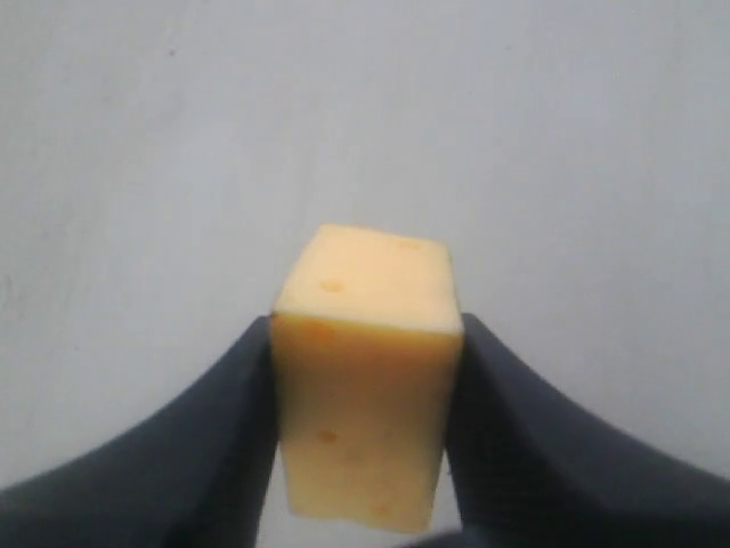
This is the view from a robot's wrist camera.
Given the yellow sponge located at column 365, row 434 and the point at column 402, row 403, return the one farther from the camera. the yellow sponge located at column 365, row 434
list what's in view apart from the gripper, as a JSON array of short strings ["yellow-orange block with darker orange spots", "plain grey surface"]
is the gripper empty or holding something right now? It's holding something.
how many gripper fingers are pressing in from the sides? There are two.
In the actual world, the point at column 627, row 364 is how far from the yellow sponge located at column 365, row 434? approximately 18.1 centimetres
